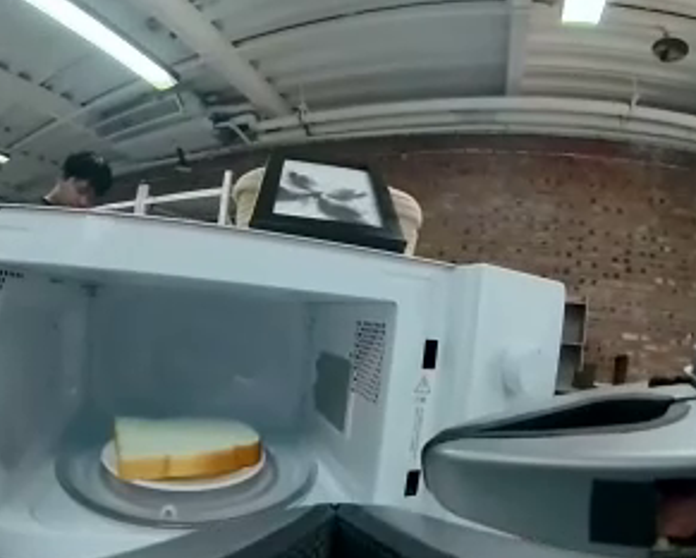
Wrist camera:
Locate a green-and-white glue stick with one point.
I can't spot any green-and-white glue stick.
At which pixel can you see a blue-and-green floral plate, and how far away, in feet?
The camera can't see the blue-and-green floral plate from here.
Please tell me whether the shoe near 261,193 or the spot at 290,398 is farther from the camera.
I can't see the shoe here.
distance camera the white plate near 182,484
The depth at the white plate near 182,484 is 0.8 feet.
